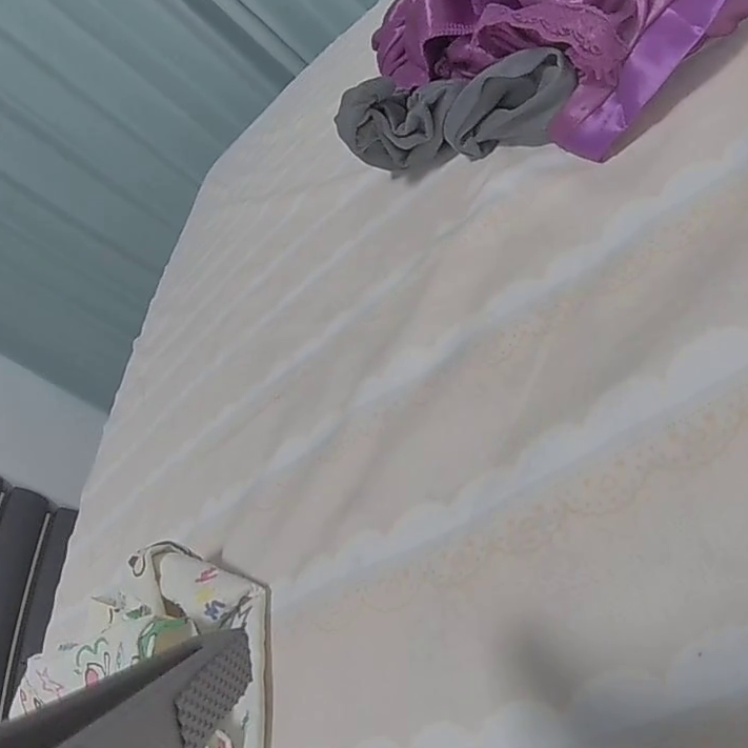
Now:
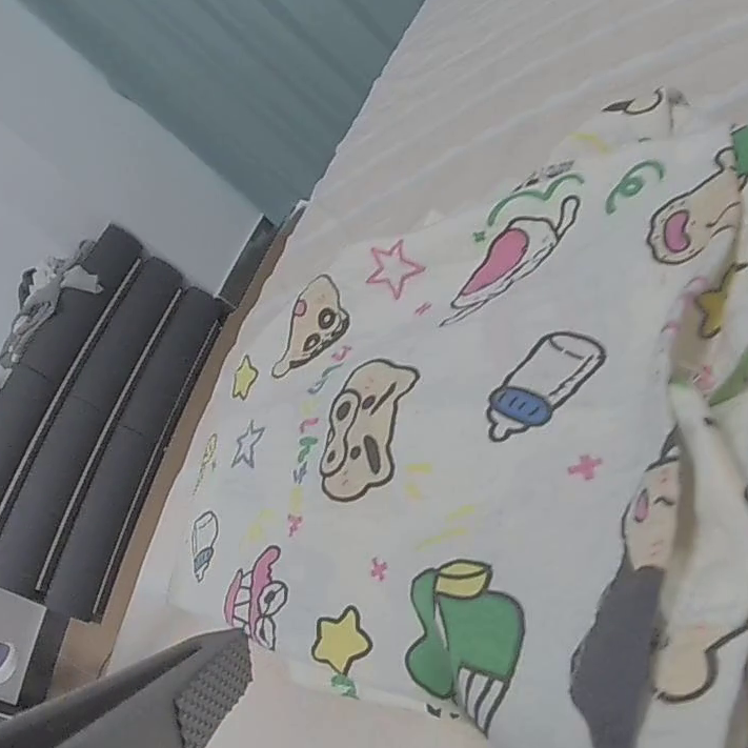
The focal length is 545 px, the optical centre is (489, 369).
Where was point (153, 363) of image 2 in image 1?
[37, 595]
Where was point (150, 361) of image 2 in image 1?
[35, 593]
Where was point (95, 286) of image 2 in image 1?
out of view
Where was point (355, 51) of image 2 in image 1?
[159, 252]
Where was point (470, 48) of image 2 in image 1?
[174, 336]
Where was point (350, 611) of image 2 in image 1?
out of view
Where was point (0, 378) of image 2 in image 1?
out of view
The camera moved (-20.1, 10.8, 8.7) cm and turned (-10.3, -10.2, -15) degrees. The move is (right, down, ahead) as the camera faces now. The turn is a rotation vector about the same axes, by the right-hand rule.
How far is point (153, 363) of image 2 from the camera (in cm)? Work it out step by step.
In image 1: (37, 595)
Lens distortion: too large to triangulate
Depth ≈ 162.3 cm
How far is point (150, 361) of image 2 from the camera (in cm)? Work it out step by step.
In image 1: (35, 593)
Lens distortion: too large to triangulate
Depth ≈ 162.4 cm
